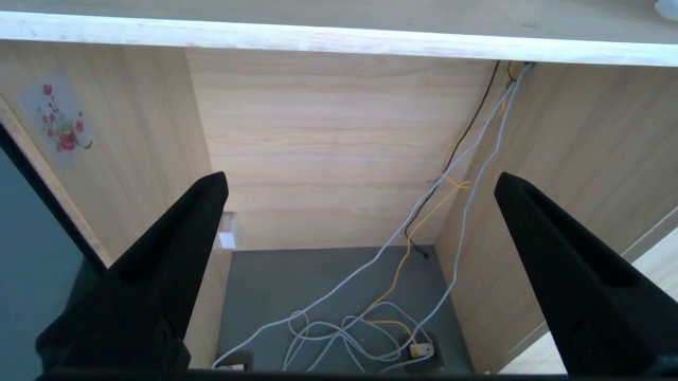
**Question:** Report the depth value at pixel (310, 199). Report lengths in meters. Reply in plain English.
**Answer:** From where the picture was taken, pixel (310, 199) is about 1.046 m away.

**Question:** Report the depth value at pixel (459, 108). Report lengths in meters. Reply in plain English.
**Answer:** From where the picture was taken, pixel (459, 108) is about 0.881 m away.

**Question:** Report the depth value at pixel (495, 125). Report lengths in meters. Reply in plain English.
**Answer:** From where the picture was taken, pixel (495, 125) is about 0.894 m away.

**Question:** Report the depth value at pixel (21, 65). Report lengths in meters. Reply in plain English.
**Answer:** From where the picture was taken, pixel (21, 65) is about 0.299 m away.

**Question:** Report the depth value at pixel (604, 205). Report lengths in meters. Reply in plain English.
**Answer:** From where the picture was taken, pixel (604, 205) is about 0.609 m away.

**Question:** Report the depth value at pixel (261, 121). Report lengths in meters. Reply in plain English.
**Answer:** From where the picture was taken, pixel (261, 121) is about 0.836 m away.

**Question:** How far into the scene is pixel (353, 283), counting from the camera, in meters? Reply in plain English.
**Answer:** The z-distance from the camera to pixel (353, 283) is 1.152 m.

